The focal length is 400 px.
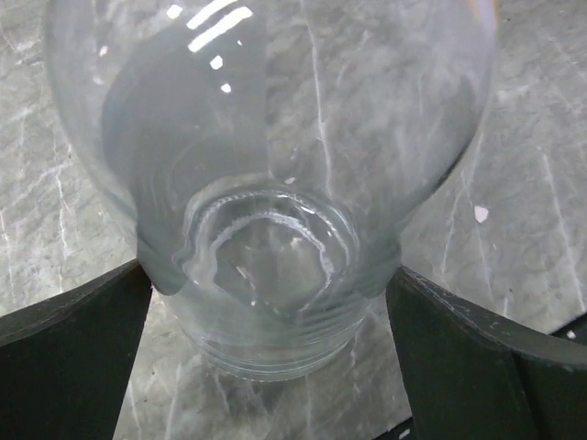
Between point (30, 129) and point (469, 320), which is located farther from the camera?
point (30, 129)

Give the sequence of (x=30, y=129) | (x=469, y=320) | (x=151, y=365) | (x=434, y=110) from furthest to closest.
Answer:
1. (x=434, y=110)
2. (x=30, y=129)
3. (x=151, y=365)
4. (x=469, y=320)

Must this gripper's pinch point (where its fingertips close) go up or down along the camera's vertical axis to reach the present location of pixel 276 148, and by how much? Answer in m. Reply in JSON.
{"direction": "up", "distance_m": 0.059}

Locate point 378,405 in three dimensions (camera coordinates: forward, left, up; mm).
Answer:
(197, -42, -93)

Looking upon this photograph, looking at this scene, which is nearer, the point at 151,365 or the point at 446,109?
the point at 151,365

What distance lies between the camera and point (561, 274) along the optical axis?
22.2 cm

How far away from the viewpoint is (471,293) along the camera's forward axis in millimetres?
216

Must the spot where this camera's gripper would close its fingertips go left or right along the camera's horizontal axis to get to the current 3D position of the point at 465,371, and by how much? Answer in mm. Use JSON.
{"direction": "right", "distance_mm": 47}

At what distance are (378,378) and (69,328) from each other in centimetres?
15.6

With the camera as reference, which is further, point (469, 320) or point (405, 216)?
point (405, 216)

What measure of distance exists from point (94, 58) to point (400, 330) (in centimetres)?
23.0

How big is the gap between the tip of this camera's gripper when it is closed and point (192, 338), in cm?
7.7

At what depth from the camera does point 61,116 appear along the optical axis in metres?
0.226

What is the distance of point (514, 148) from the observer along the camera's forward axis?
0.241 meters

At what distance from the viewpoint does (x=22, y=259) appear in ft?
0.663

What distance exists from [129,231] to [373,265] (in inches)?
5.21

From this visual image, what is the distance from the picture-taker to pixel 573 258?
0.225 meters

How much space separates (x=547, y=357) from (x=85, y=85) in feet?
0.838

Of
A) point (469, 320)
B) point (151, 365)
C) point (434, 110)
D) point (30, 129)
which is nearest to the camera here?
point (469, 320)

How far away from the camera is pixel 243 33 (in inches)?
9.70

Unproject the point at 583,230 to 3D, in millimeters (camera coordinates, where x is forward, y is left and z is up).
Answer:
(230, -168, -6)

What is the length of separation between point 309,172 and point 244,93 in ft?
0.208

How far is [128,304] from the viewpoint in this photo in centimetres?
12.4

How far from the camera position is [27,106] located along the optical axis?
22.4 cm

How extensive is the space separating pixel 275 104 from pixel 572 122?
0.186 metres

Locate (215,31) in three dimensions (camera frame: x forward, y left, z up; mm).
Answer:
(245, 49, 117)

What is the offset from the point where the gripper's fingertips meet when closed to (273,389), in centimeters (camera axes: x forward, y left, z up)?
(4.6, 0.1, -6.6)
